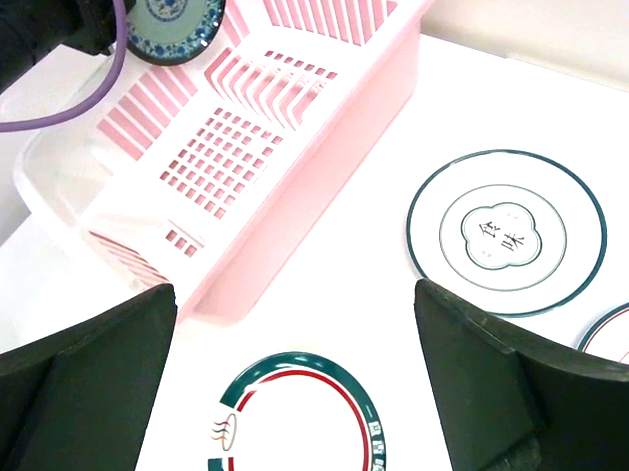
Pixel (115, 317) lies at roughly 11 cm from the camera.
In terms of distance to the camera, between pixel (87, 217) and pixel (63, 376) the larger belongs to pixel (87, 217).
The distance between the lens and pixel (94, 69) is 66 cm.
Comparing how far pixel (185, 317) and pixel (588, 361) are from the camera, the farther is pixel (185, 317).
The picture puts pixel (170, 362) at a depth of 46 cm.
